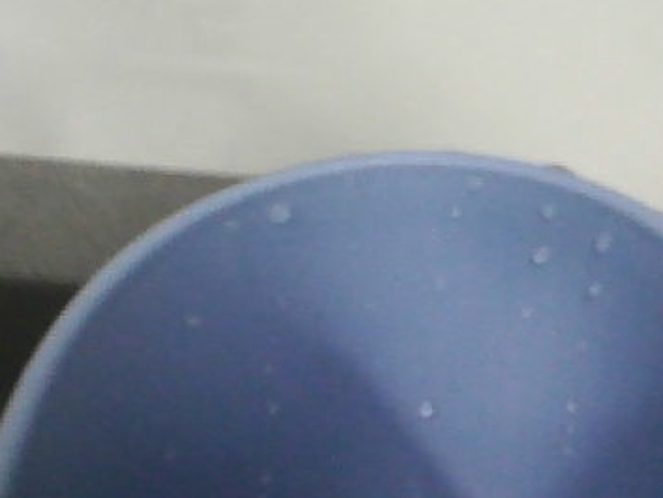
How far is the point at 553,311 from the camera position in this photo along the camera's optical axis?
10.7cm

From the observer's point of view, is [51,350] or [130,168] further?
[130,168]

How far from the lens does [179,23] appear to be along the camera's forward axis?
0.40 m

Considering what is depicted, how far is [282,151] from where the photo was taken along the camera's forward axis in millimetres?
428

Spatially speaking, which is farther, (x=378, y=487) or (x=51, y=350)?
(x=378, y=487)

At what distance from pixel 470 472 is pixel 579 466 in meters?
0.04

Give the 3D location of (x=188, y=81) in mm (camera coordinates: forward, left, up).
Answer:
(417, 64, 75)

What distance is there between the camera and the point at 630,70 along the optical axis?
38.7cm

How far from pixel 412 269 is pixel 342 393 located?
1.9cm

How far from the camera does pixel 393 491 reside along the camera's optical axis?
4.93 inches

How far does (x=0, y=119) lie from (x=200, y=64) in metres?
0.10

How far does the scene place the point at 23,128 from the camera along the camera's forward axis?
0.44 meters

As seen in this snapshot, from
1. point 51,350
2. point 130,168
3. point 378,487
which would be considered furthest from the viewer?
point 130,168

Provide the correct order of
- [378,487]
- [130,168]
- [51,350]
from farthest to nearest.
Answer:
[130,168]
[378,487]
[51,350]

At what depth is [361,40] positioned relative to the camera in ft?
1.30

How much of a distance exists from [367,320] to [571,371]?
0.082 ft

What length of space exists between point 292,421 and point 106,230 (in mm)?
316

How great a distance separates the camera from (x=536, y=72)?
39.2cm

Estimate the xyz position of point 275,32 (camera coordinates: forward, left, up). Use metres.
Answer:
(0.398, 0.024, 0.093)

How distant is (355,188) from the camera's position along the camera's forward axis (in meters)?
0.11

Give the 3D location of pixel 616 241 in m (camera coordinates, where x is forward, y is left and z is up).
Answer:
(0.099, -0.031, 0.001)

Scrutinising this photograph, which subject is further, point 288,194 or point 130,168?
point 130,168
